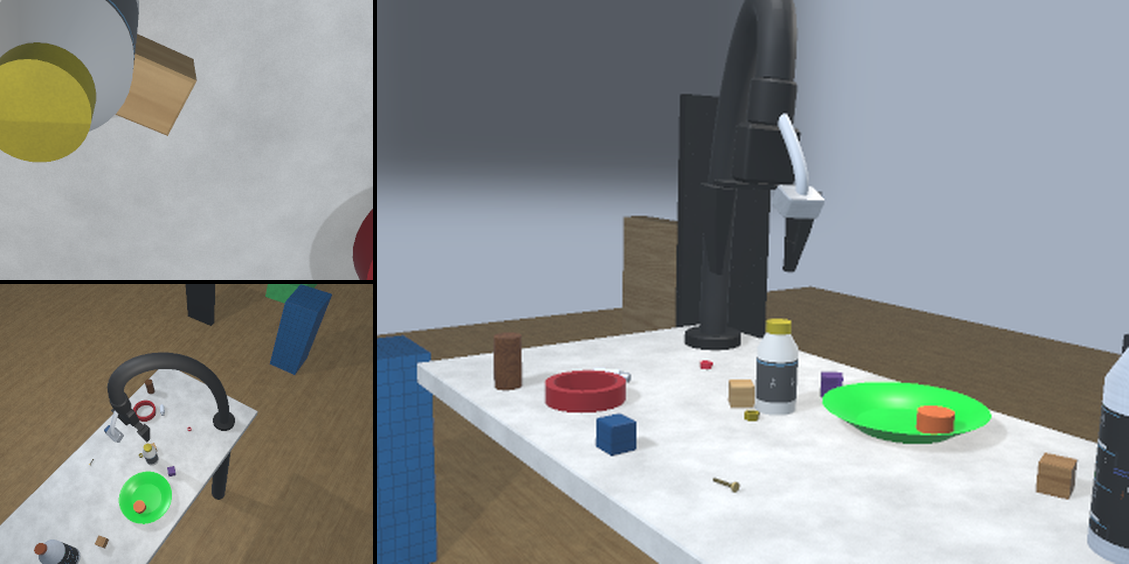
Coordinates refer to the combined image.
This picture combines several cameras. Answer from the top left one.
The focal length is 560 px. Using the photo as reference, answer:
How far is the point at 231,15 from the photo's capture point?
0.808ft

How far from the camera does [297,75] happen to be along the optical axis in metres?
0.261

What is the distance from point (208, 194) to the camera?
0.955 feet

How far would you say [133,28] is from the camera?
0.637 ft

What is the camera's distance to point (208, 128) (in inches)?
10.73

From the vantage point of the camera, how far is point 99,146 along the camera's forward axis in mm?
275

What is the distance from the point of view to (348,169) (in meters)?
0.287

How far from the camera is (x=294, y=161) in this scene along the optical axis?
0.284m
